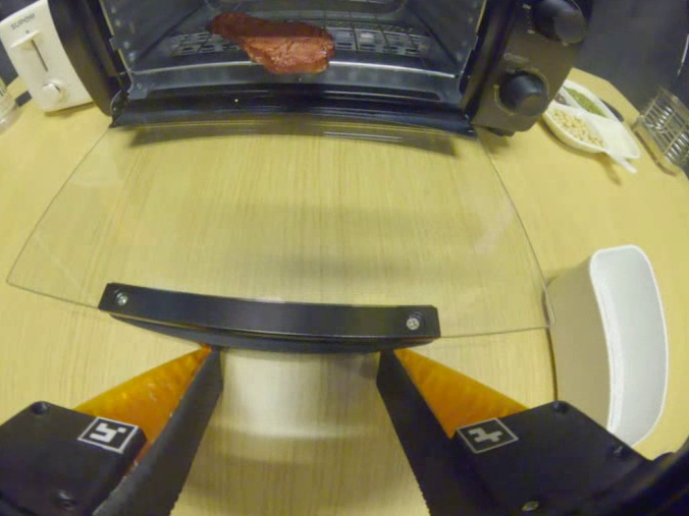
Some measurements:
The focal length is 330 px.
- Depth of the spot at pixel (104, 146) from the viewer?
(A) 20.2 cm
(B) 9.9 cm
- (A)
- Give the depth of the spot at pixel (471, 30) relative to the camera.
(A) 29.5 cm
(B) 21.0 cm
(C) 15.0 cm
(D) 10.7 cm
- (C)
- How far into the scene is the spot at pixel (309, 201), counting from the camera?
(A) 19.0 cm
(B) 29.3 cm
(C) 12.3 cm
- (A)
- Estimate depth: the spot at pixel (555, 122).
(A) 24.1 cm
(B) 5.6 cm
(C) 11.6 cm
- (A)
